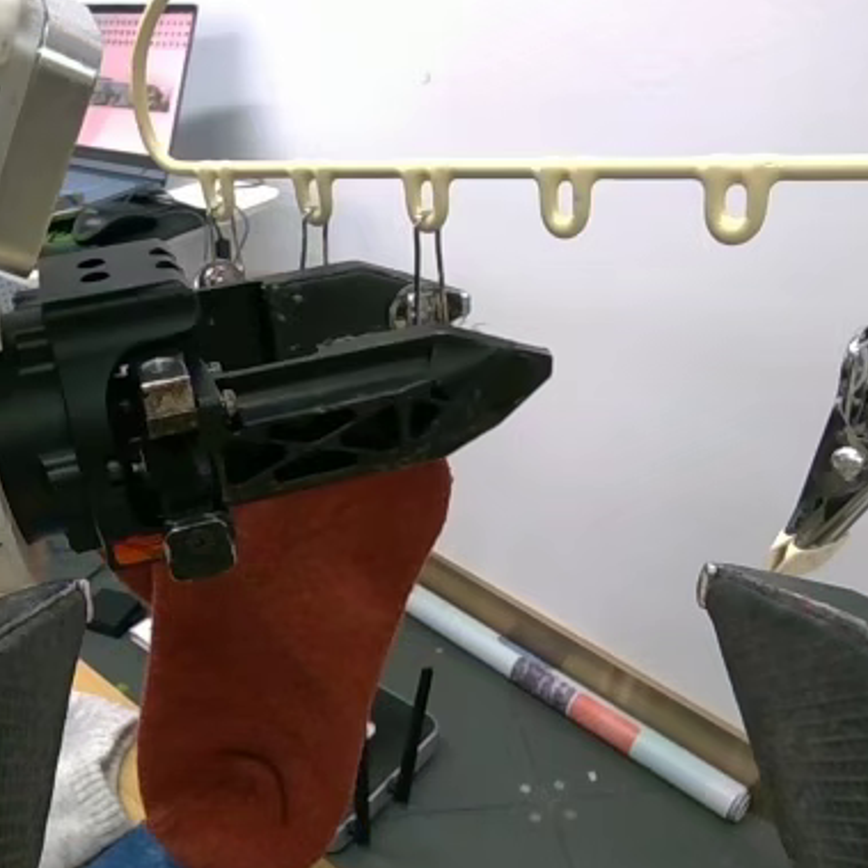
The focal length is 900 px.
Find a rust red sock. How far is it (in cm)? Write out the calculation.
Position in the image: (246, 747)
Edge pixels: (153, 618), (375, 692)
Size in the image = sqrt((375 - 153)**2 + (692 - 618)**2) = 234 px
Actual size ~ 7.7 cm
Depth = focal length * actual size / size in the image = 900 * 7.7 / 234 = 29.6 cm
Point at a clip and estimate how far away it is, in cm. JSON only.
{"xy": [866, 452], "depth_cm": 15.2}
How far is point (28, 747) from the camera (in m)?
0.08
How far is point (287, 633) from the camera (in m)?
0.28
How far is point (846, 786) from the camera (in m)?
0.08
